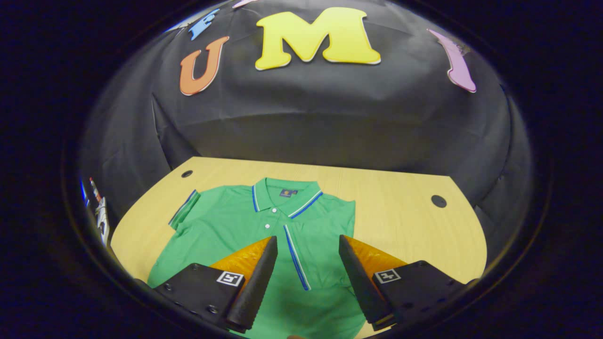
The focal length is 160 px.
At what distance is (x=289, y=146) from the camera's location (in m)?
0.466

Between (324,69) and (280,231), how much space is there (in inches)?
17.46

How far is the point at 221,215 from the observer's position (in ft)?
0.954

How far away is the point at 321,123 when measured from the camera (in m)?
0.392

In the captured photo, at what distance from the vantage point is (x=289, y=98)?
1.209ft

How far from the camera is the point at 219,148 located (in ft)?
1.688

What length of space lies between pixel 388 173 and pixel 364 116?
0.213 meters

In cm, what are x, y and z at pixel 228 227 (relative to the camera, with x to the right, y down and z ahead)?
(-15.2, 12.3, 26.3)

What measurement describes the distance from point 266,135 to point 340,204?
321 mm

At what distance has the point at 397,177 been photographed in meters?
0.398

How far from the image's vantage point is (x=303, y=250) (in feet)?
0.714

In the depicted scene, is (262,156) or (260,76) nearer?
(260,76)

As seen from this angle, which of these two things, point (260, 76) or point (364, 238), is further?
point (260, 76)

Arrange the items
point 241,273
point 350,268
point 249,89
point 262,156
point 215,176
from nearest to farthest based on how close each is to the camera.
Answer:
1. point 241,273
2. point 350,268
3. point 249,89
4. point 215,176
5. point 262,156

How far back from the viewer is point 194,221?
0.861 feet

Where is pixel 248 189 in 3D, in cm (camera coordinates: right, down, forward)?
(-14.1, 4.8, 37.5)

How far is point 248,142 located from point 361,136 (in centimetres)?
35.9

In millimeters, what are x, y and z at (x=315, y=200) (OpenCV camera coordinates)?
(28, 70, 341)

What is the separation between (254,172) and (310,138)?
21.1 centimetres

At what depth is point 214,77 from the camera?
1.190 ft

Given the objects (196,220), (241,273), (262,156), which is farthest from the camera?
(262,156)

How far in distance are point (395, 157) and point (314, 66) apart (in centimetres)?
38.1

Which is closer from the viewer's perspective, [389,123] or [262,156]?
[389,123]
